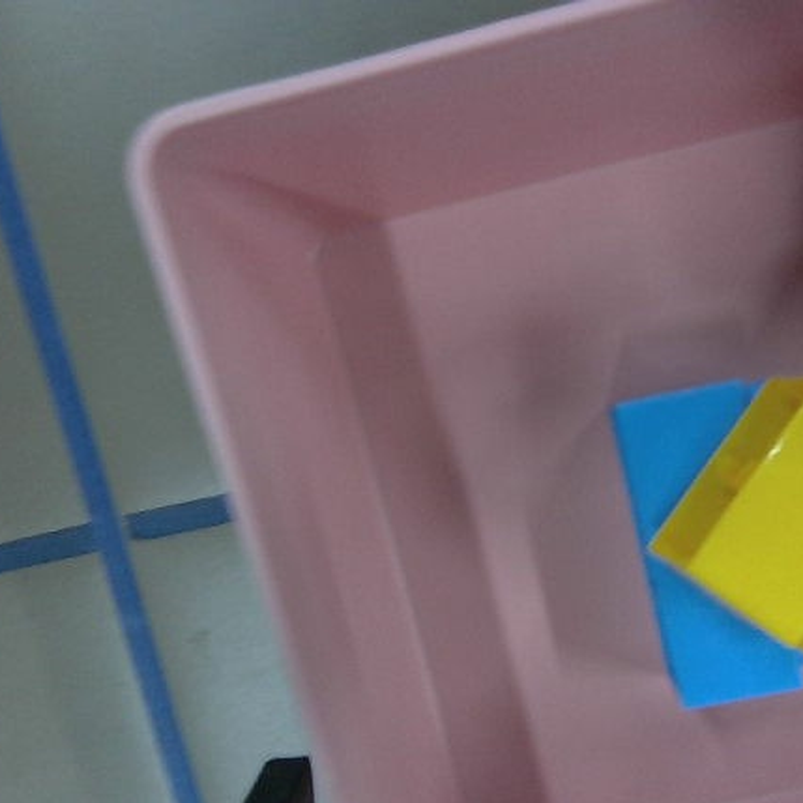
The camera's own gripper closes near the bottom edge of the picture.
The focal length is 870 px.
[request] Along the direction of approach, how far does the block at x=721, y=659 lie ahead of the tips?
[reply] roughly 4.1 inches
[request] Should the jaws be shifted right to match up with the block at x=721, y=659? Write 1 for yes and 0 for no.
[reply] 1
